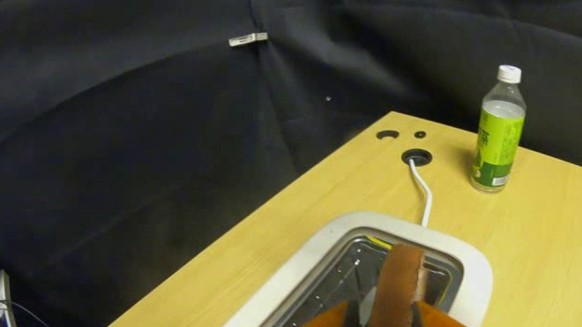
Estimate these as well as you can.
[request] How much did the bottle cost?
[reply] I can't tell what the bottle cost from the photo.
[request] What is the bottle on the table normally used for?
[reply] Holding a drink
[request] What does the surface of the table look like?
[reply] It has a smooth, light wood-look finish.
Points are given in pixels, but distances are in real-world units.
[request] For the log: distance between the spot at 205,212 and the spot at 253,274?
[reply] Around 47.6 cm.
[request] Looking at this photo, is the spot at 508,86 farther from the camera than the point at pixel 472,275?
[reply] Yes.
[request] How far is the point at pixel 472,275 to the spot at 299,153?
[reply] Around 78.1 cm.
